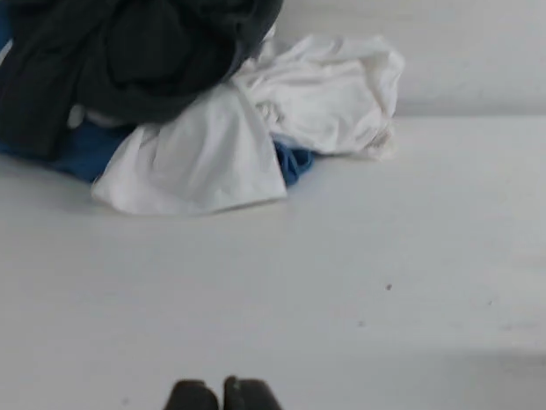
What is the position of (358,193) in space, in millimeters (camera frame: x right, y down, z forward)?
(66, -9, 623)

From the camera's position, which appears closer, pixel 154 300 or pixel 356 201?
pixel 154 300

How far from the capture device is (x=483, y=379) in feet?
1.35

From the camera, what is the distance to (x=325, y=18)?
75.4 centimetres

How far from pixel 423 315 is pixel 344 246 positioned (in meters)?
0.09

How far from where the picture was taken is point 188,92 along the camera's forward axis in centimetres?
59.6

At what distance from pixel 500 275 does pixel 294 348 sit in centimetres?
15.5

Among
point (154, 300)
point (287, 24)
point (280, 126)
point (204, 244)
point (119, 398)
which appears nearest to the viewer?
point (119, 398)

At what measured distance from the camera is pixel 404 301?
18.91 inches

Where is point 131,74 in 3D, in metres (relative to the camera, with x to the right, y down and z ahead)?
(-0.108, -0.100, 0.603)

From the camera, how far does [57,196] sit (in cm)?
60.8

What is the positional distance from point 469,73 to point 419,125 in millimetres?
71

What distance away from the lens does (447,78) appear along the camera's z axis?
78.6cm

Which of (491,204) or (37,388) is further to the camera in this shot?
(491,204)

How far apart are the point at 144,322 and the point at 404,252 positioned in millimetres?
186

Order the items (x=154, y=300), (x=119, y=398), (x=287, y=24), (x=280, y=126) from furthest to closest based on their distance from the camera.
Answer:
(x=287, y=24)
(x=280, y=126)
(x=154, y=300)
(x=119, y=398)

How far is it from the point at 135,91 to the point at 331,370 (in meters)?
0.29

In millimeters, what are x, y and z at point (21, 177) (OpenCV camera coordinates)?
(-206, -23, 639)

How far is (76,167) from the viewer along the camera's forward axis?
2.065 ft

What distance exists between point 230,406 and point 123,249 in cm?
43.7

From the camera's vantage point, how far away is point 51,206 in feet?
1.94

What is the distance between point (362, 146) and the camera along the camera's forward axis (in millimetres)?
686

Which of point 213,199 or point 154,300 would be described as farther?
point 213,199
